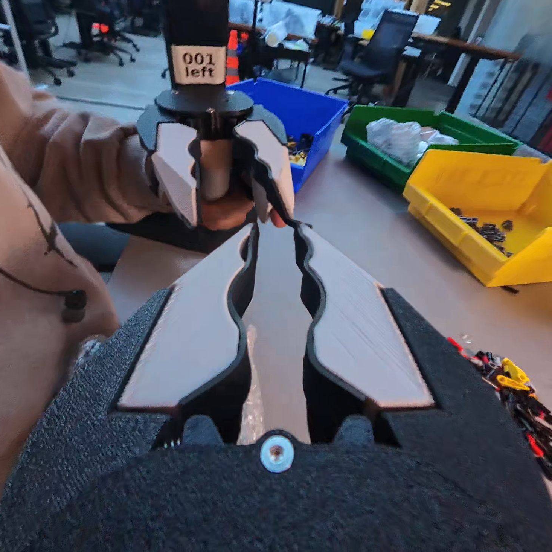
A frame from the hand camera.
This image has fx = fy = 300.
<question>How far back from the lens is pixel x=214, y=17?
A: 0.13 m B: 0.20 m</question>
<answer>B</answer>
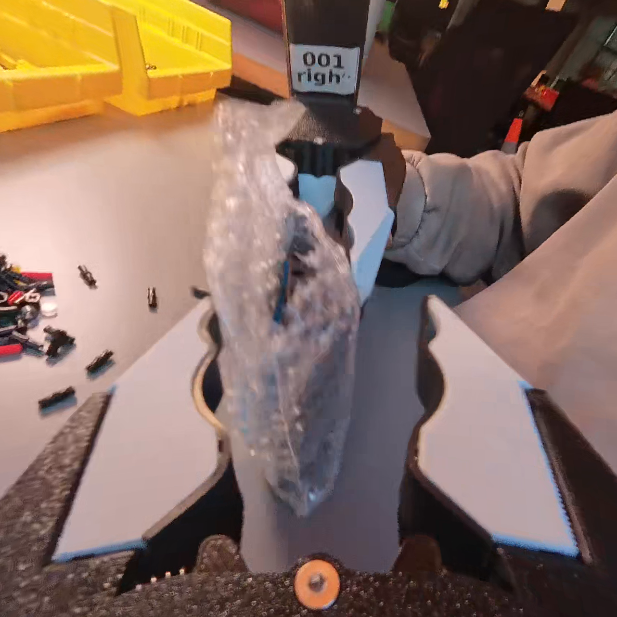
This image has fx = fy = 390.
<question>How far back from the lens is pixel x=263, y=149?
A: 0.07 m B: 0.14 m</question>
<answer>B</answer>
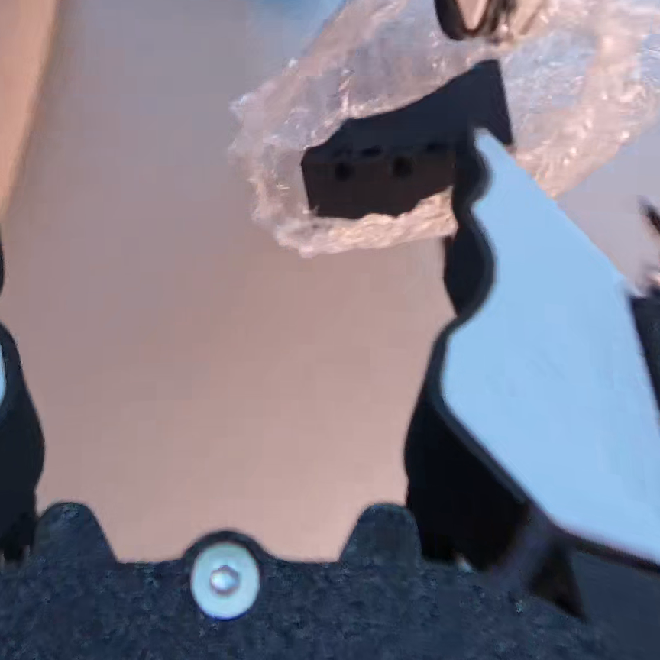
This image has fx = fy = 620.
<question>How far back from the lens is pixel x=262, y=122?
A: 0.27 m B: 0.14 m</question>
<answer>B</answer>
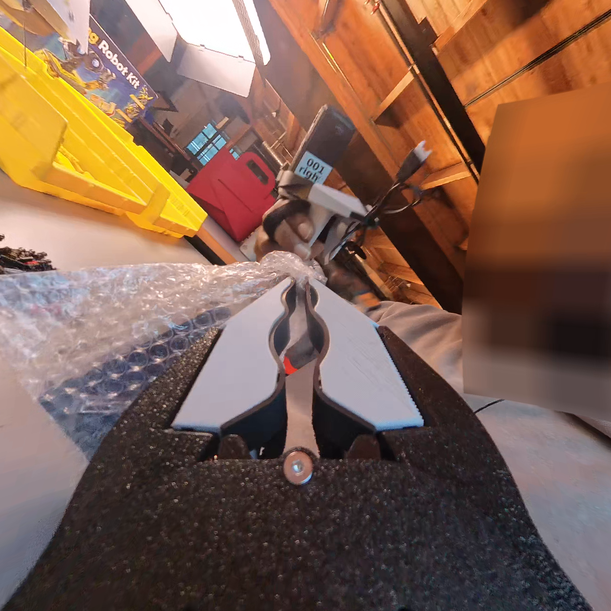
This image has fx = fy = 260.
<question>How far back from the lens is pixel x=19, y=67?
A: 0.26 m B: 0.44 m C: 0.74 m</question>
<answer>B</answer>
